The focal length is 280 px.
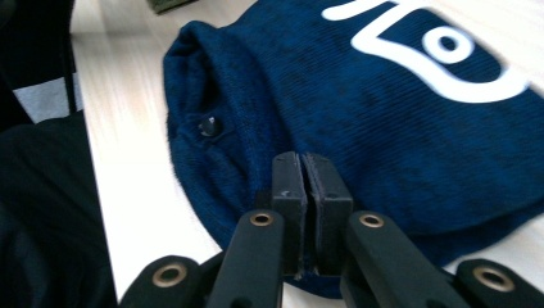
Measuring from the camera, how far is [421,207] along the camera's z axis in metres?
0.097

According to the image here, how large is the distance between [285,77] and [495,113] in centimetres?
9.5

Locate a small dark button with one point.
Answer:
(208, 126)

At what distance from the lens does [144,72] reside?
245 millimetres

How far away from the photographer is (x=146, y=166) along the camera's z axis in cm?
18.5

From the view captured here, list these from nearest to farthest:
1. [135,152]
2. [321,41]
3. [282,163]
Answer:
1. [282,163]
2. [321,41]
3. [135,152]

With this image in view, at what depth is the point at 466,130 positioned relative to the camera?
0.120 m

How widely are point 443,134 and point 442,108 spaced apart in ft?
0.051

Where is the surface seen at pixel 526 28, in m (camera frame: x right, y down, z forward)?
(0.194, -0.095, 0.212)

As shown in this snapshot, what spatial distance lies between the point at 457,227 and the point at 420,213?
1.3 centimetres

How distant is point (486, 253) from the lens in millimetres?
115

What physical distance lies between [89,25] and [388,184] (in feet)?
1.194

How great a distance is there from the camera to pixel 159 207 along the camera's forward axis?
16.6cm

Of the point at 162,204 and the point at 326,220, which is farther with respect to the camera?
the point at 162,204

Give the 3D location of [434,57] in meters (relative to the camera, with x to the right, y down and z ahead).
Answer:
(0.078, -0.046, 0.132)

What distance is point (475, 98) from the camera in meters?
0.125

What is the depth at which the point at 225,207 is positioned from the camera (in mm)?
130

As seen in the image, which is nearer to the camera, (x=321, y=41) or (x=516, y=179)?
(x=516, y=179)
